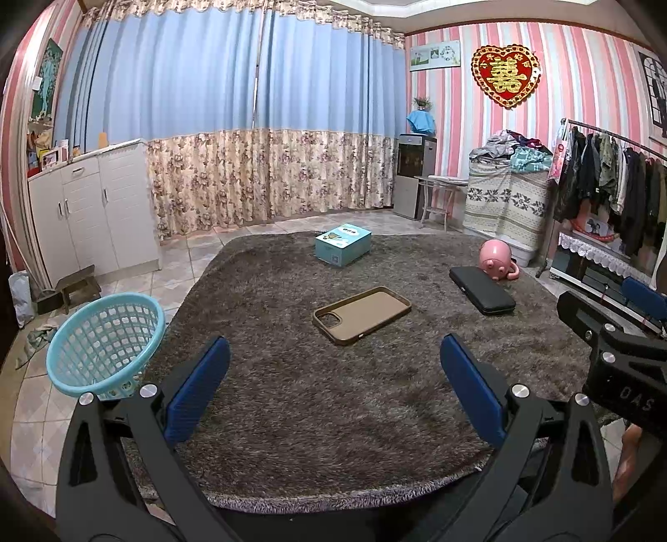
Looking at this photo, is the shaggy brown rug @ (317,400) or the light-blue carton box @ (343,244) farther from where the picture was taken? light-blue carton box
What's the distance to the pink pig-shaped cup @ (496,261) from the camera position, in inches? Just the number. 18.2
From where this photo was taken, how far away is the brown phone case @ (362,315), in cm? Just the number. 37.5
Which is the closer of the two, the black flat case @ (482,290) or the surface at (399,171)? black flat case @ (482,290)
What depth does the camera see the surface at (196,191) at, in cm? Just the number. 201.8
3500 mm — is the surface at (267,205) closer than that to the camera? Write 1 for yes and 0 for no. 1
